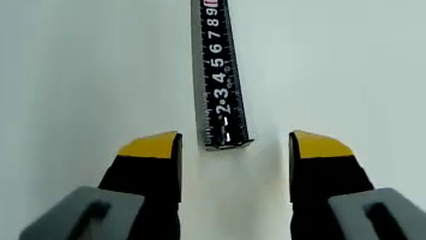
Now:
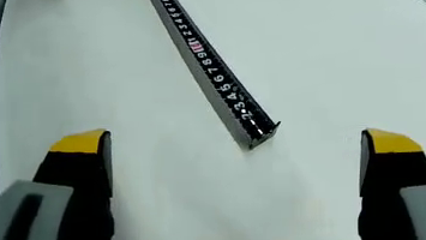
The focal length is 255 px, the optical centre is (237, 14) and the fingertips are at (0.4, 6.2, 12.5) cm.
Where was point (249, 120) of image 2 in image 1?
[223, 116]
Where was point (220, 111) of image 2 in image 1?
[197, 89]
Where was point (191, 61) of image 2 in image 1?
[195, 15]
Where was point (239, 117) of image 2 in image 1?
[212, 107]
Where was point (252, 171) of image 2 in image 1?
[205, 173]
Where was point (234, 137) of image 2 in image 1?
[197, 127]
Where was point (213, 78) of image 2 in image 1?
[208, 45]
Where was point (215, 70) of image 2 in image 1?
[216, 36]
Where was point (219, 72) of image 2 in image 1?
[219, 41]
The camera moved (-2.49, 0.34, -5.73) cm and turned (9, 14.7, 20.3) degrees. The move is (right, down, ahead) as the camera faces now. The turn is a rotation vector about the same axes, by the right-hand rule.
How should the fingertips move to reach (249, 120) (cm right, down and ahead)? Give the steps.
Match in image 1: (223, 116)
Lens distortion: small
With the camera's turn undone = (223, 116) rotated by (-9, -14.7, -20.3) degrees = (201, 180)
Parallax in y = 180 - 120 = 60 px
Pixels from centre = 180 - 14 = 166 px
Depth = (focal length × move down - pixels from centre × move ahead) / parallax = (255 × 0.34 - 166 × (-5.73)) / 60 = (86.7 - (-951.18)) / 60 = 1037.88 / 60 = 17.3 cm
Right of the camera ≈ 0.8 cm
Down from the camera ≈ 7.6 cm
From the fingertips = (right, down, depth) - fingertips = (0.8, 7.6, 17.3) - (0.4, 6.2, 12.5) = (0.4, 1.4, 4.8) cm
If I closed now, would that point be between the fingertips? no
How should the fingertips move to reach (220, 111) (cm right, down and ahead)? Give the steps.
Match in image 1: (197, 89)
Lens distortion: small
With the camera's turn undone = (197, 89) rotated by (-9, -14.7, -20.3) degrees = (163, 164)
Parallax in x = 163 - 220 = -57 px
Pixels from centre = 163 - 237 = -74 px
Depth = (focal length × move right - pixels from centre × move ahead) / parallax = (255 × (-2.49) - (-74) × (-5.73)) / (-57) = (-634.95 - 424.02) / (-57) = -1058.97 / (-57) = 18.6 cm
Right of the camera ≈ -1.4 cm
Down from the camera ≈ 7.4 cm
From the fingertips = (right, down, depth) - fingertips = (-1.4, 7.4, 18.6) - (0.4, 6.2, 12.5) = (-1.8, 1.2, 6.1) cm
If I closed now, would that point be between the fingertips? no
